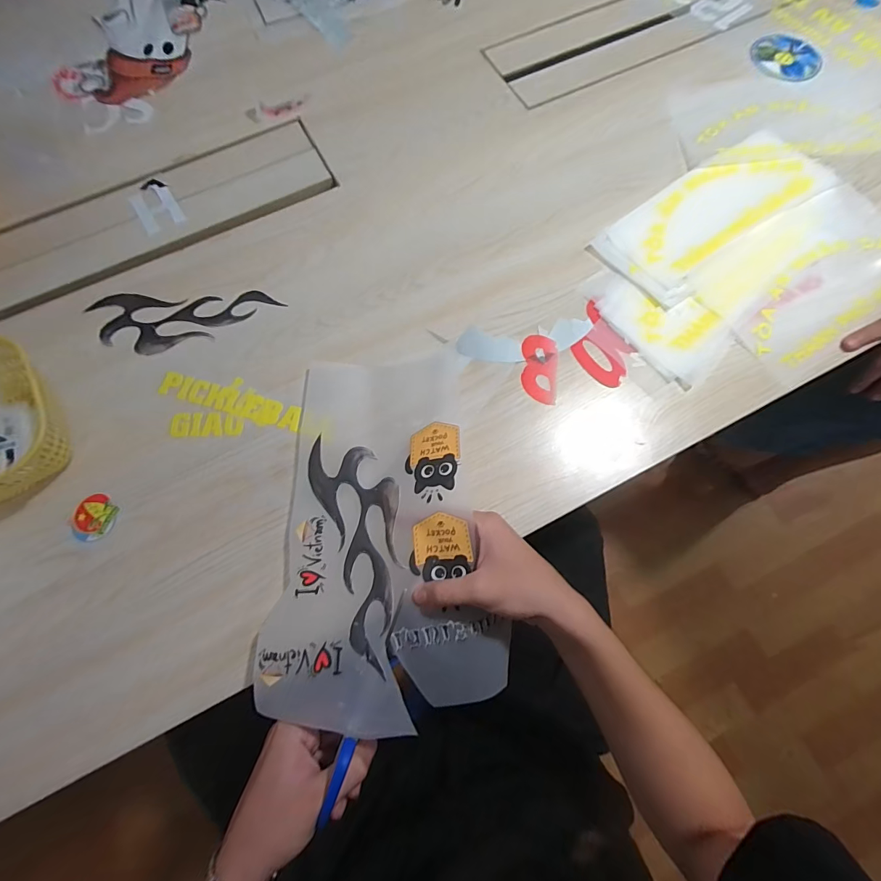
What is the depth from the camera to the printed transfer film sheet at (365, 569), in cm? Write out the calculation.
Opposite edges: (381, 365), (381, 739)
True size parallel to the image plane ~ 37.0 cm
Size in the image = 739 - 365 = 374 px
Focal length ~ 420 px
Distance = focal length * true size / size in the image = 420 * 37.0 / 374 = 41.6 cm
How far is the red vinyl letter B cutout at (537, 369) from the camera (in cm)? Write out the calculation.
Opposite edges: (541, 334), (539, 403)
True size parallel to the image plane ~ 8.0 cm
Size in the image = sqrt((541 - 539)**2 + (403 - 334)**2) = 69 px
Distance = focal length * true size / size in the image = 420 * 8.0 / 69 = 48.7 cm
